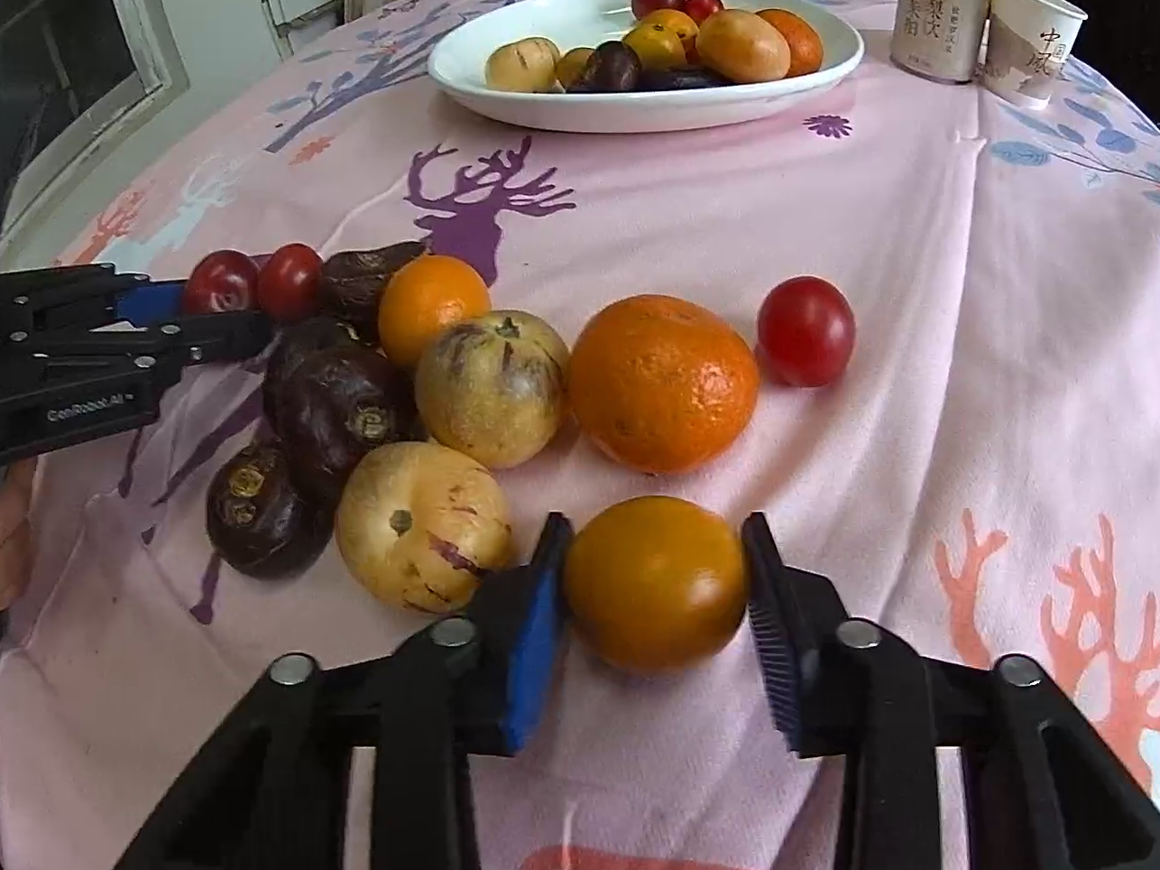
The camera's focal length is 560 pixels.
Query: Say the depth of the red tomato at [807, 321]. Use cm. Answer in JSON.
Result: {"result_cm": 14.2}
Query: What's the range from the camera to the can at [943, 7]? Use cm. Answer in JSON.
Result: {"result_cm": 26.3}
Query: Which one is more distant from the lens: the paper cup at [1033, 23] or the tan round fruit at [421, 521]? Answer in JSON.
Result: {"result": "paper cup"}
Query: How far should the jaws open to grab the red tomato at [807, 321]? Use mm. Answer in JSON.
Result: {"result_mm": 27}
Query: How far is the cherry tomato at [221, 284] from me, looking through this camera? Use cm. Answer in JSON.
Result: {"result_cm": 16.3}
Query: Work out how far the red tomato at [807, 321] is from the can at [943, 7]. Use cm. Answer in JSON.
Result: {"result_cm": 29.8}
